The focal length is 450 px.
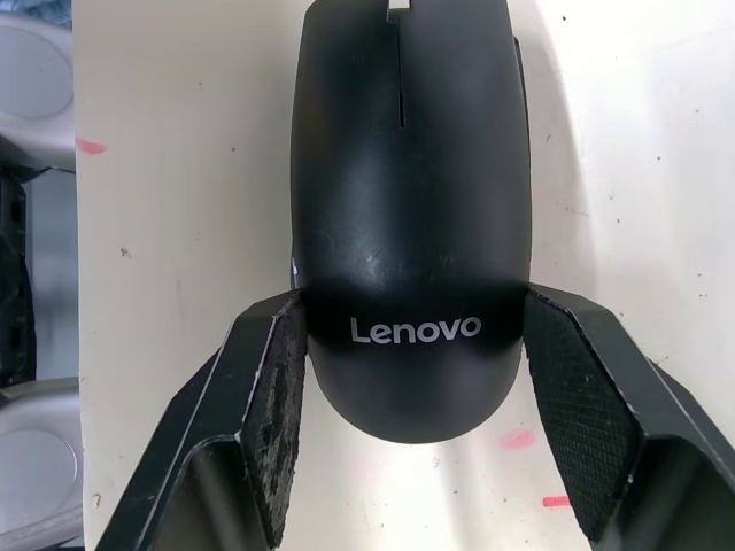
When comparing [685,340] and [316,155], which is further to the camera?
[685,340]

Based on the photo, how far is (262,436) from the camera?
0.06m

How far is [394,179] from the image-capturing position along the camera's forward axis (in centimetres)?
8.8

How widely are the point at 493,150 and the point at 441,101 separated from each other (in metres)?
0.01

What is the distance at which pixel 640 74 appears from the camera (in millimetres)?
124

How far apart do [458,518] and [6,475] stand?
10.59 inches

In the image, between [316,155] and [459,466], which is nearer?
[316,155]

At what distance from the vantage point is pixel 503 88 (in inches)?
3.80

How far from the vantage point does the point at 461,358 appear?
0.291 feet

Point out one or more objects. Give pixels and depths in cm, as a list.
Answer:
- mouse cover [408, 207]: 8.7 cm

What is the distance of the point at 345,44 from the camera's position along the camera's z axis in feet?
0.31

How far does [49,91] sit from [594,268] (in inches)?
12.74

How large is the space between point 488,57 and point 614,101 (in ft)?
0.17

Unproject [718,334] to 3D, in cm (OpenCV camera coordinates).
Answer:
(9.2, 1.7, 11.7)

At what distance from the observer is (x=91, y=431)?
0.13m

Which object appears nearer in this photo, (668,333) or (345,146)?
(345,146)

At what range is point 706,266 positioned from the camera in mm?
119

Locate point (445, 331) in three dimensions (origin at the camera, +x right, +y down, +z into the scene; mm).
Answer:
(15, 12, 87)
